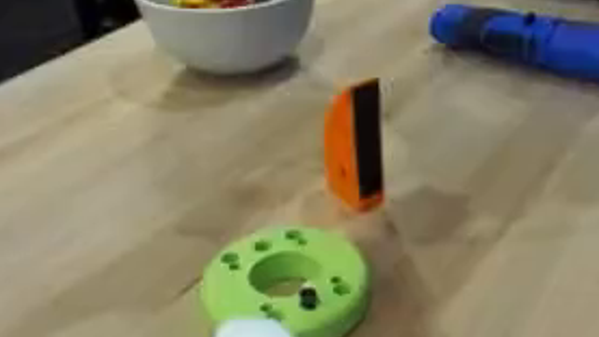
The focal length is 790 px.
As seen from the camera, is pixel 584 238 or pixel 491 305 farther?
pixel 584 238

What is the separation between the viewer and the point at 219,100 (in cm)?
65.5

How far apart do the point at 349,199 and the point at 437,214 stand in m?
0.06

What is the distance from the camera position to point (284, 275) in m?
0.44

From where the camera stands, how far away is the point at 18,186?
0.56 metres

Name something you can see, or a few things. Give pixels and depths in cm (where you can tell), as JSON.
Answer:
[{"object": "white bowl", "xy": [223, 3]}, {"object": "holder", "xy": [286, 286], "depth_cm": 44.0}]

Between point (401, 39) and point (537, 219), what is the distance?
0.987ft

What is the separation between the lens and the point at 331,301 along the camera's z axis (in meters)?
0.40

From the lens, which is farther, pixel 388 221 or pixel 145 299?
pixel 388 221

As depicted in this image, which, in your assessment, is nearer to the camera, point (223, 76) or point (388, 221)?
point (388, 221)

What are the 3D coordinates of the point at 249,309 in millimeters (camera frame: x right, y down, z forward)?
(-24, 71, 399)

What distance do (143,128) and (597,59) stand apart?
355mm

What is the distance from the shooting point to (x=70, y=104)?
26.28 inches

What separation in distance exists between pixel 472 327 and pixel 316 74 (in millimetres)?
333

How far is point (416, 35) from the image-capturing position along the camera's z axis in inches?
29.13

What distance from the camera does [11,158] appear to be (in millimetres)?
598

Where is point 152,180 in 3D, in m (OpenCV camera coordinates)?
(-0.097, 0.009, 0.555)

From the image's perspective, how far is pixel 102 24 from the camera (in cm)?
303.1
